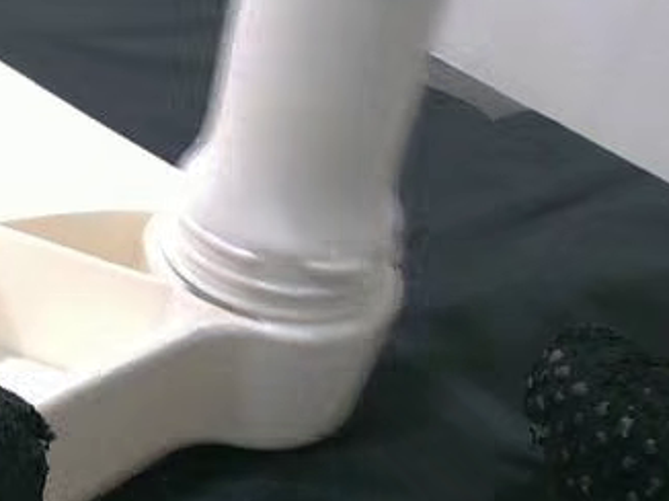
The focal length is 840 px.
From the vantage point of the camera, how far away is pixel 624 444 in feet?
0.262

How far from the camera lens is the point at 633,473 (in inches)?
3.12

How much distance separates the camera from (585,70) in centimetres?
48.1

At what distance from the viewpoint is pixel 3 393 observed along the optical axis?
9.0cm

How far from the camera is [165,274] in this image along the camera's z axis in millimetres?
164

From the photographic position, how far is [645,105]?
1.525 feet

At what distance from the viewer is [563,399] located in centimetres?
9.3
